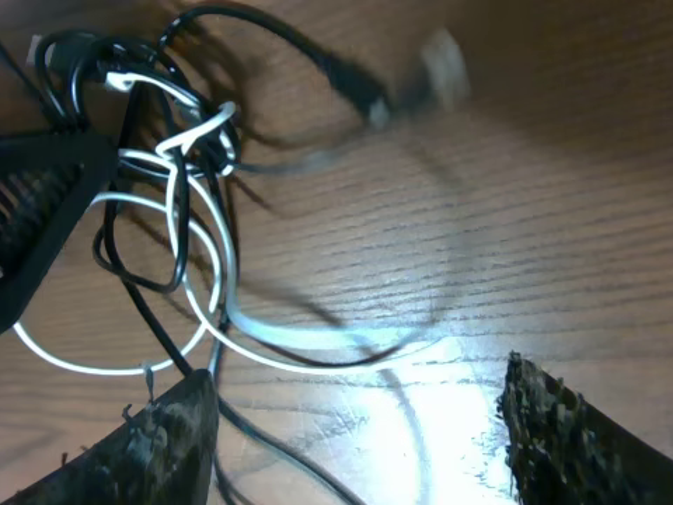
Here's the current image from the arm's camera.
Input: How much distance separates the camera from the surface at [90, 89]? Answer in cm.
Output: About 21.8 cm
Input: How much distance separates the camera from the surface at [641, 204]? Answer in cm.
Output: About 15.7 cm
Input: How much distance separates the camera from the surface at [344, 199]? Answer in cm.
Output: About 19.1 cm
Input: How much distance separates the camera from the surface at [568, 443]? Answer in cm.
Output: About 6.9 cm
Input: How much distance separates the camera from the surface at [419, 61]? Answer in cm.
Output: About 17.0 cm
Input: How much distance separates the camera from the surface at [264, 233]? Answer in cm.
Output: About 20.5 cm
